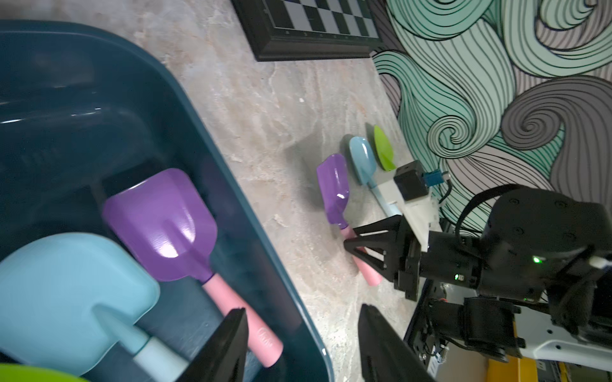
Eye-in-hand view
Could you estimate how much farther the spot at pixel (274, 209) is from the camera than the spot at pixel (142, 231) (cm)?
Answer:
10.1 cm
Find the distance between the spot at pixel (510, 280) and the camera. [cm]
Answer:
22.2 cm
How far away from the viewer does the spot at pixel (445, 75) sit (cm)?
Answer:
52.5 cm
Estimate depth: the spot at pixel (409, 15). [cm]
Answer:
51.8 cm
